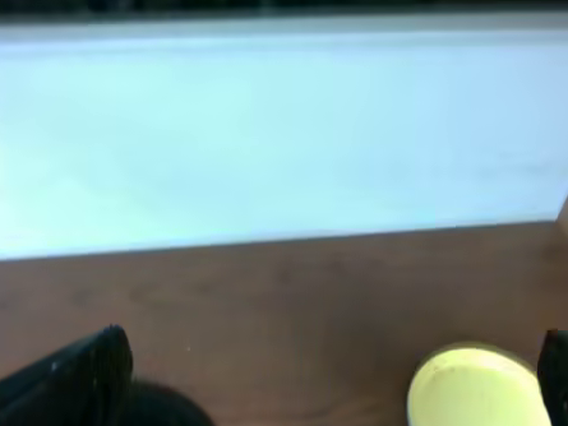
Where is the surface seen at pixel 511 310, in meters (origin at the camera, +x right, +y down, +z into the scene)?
(0.359, 0.155, 0.617)

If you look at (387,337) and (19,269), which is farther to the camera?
(19,269)

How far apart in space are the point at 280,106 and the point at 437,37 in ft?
0.784

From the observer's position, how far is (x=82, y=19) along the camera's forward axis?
547 mm

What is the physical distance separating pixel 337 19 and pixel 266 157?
227mm

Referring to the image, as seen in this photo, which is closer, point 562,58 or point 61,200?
point 562,58

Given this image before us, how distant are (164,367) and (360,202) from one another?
0.400m

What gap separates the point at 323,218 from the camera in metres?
0.741

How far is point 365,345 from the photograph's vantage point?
1.952ft

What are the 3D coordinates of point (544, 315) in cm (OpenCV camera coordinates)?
(40.8, 16.1, 60.5)

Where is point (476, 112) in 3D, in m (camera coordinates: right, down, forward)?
(0.302, -0.157, 0.616)

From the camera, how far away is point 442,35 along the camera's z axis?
54.6 centimetres

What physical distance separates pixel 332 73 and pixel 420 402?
17.91 inches

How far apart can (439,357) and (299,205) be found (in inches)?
12.98

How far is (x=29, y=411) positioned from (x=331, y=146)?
603mm

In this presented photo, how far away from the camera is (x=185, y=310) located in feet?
2.201

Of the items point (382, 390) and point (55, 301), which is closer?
point (382, 390)

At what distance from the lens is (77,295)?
0.713 m

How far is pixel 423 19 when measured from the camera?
0.533 metres

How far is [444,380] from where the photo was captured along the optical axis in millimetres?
532

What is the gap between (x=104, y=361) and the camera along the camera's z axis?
0.299ft
